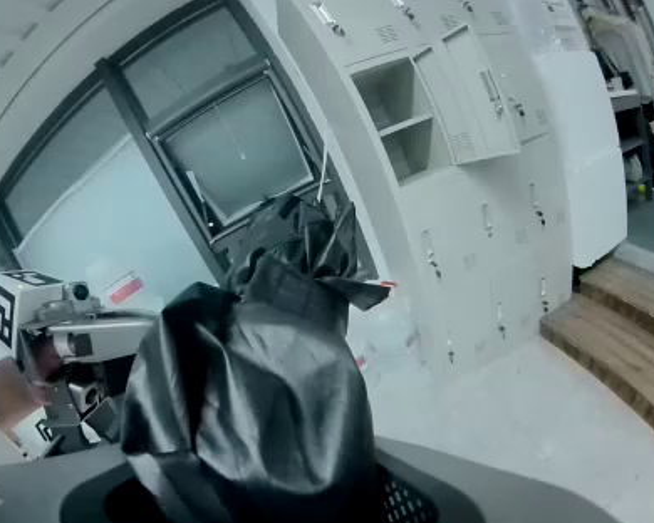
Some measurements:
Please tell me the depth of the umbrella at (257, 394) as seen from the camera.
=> 0.068 meters
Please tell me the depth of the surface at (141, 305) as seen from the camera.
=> 1.029 meters
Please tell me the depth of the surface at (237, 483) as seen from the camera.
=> 0.053 meters
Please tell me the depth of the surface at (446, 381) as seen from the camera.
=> 1.141 meters
